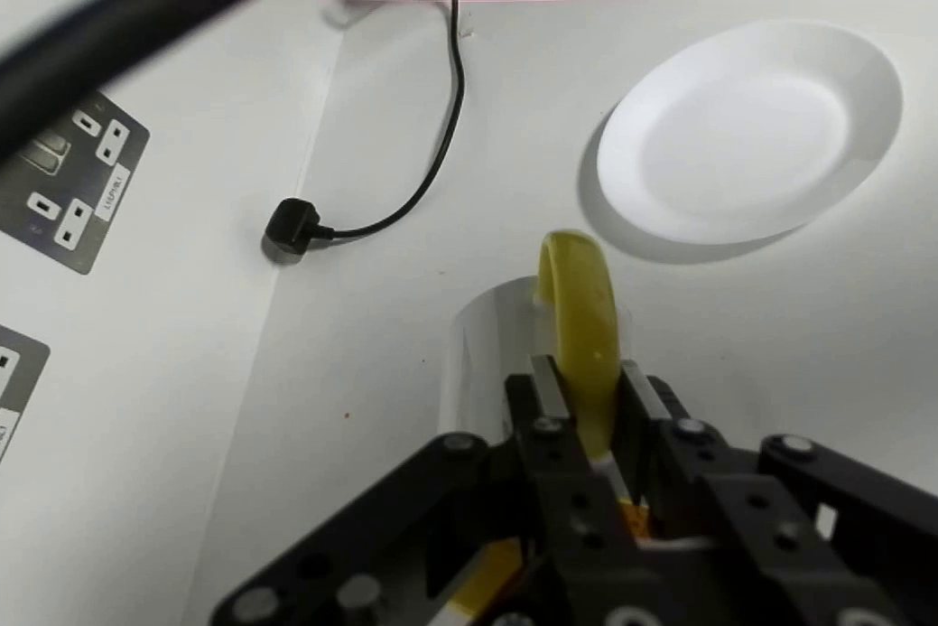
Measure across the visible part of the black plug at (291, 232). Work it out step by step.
True span ~ 5.0 cm
Opposite edges: (276, 245), (316, 212)
Span in pixels = sqrt((316 - 276)**2 + (245 - 212)**2) = 52 px
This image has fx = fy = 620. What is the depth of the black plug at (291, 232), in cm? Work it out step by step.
Distance = focal length * true span / span in pixels = 620 * 5.0 / 52 = 59.6 cm
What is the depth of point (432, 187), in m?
0.57
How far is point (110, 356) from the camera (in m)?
0.47
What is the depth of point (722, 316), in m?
0.38
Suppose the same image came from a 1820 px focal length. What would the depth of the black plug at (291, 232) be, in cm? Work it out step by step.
Distance = focal length * true span / span in pixels = 1820 * 5.0 / 52 = 175.0 cm
